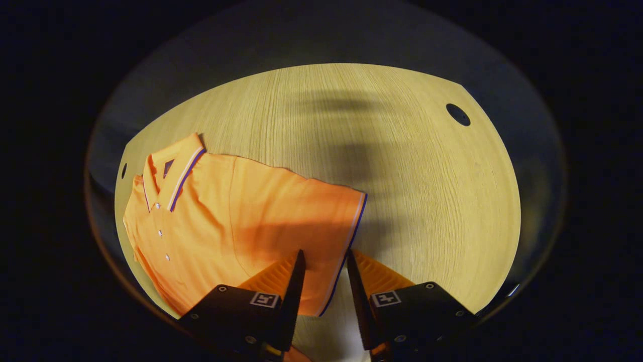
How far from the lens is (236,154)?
168 millimetres

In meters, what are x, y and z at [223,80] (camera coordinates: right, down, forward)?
(-0.198, -0.235, 0.209)

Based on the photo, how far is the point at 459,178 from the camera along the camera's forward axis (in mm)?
151

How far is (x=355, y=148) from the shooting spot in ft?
0.540

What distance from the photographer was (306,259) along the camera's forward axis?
134mm

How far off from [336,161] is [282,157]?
5.7 cm

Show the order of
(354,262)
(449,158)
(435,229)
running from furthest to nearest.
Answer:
(449,158), (435,229), (354,262)

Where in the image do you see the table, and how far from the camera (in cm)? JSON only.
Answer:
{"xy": [402, 175], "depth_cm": 15.5}

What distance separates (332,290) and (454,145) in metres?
0.253

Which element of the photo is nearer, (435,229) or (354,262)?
(354,262)

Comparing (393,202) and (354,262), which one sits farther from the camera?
(393,202)

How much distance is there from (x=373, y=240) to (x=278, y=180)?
116 millimetres

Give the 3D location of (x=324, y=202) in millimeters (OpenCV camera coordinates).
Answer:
(2, 19, 150)

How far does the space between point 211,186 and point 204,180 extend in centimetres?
1.6

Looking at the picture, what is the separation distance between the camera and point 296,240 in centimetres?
14.1

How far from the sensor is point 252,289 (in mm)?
72

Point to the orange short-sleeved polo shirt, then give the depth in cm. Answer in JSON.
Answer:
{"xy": [241, 211], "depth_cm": 14.3}

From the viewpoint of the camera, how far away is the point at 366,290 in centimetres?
7.4

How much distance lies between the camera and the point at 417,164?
0.517 feet
